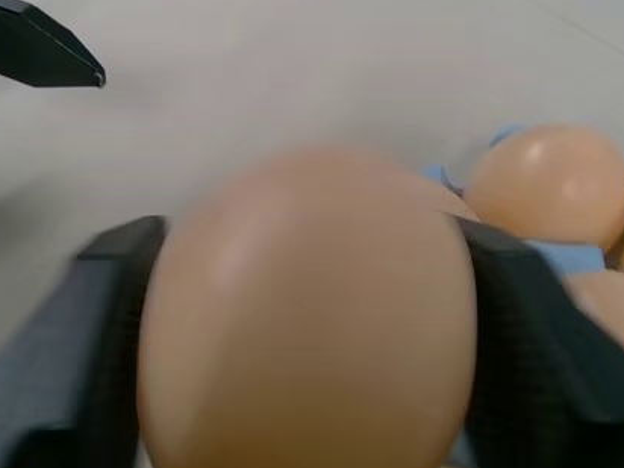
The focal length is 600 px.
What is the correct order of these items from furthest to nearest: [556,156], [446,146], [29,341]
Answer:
[446,146]
[556,156]
[29,341]

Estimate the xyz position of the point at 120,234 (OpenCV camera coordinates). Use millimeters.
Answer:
(-27, 0, 84)

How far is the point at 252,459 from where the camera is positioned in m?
0.07

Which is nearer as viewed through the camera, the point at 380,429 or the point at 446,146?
the point at 380,429

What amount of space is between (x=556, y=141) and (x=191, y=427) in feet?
0.43

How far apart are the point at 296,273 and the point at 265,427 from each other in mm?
17

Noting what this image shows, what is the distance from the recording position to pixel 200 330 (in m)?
0.07

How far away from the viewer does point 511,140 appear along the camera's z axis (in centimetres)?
17.0

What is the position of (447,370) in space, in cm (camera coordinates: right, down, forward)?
(1.5, 1.5, 7.0)

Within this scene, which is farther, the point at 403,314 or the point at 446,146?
the point at 446,146

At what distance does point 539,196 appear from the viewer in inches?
6.22

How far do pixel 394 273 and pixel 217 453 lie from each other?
0.03m

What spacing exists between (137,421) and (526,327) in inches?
1.91

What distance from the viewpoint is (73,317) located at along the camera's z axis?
0.07 m

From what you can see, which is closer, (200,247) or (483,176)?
(200,247)

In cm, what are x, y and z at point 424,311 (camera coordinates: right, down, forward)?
(1.3, 0.9, 7.0)

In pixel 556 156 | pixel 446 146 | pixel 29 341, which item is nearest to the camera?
pixel 29 341

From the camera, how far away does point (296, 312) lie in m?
0.07

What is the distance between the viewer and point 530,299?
2.88 inches

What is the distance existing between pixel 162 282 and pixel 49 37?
0.14m

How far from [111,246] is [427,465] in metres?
0.05

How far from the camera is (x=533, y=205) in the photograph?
159 mm

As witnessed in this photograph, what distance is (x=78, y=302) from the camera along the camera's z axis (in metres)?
0.07
